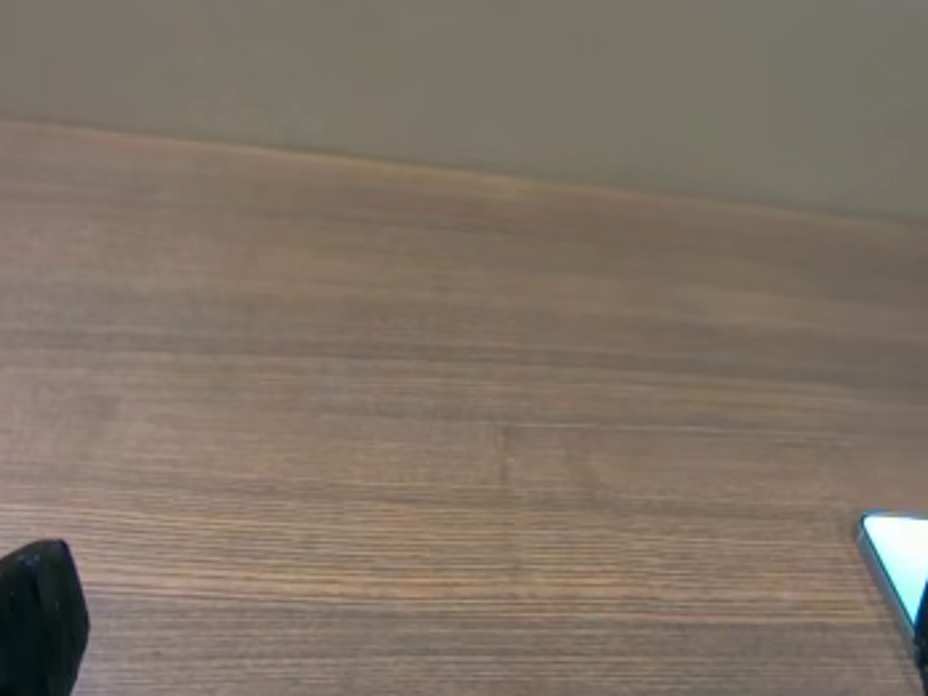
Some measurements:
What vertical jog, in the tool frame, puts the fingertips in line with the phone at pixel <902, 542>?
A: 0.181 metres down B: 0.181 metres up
A

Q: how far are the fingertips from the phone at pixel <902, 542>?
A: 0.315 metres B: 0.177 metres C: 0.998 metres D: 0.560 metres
A

